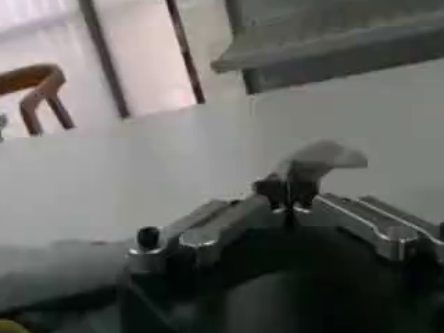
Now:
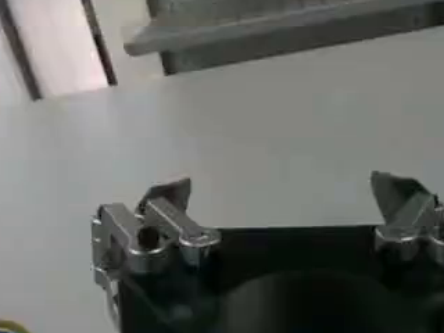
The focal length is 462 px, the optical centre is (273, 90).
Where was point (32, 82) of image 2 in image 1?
[121, 100]
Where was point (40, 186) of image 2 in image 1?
[151, 203]
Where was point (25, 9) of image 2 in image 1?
[116, 31]
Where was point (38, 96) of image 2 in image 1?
[127, 114]
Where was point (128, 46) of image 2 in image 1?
[213, 64]
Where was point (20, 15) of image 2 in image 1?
[111, 37]
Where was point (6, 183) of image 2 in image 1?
[117, 199]
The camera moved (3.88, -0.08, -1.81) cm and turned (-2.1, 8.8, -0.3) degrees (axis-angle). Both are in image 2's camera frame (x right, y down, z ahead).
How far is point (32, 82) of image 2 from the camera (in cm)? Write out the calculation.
In image 1: (121, 100)
Lens distortion: small
Without the rotation = (121, 100) rotated by (2.1, -8.8, 0.3) degrees = (37, 82)
Shift in x = 37 - 32 = 5 px, too small to triangulate
Depth by eye ≈ 193.8 cm
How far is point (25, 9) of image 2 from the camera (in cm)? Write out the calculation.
In image 1: (116, 31)
Lens distortion: small
Without the rotation = (116, 31) rotated by (2.1, -8.8, 0.3) degrees = (31, 8)
Shift in x = 31 - 25 = 6 px, too small to triangulate
Depth by eye ≈ 183.8 cm
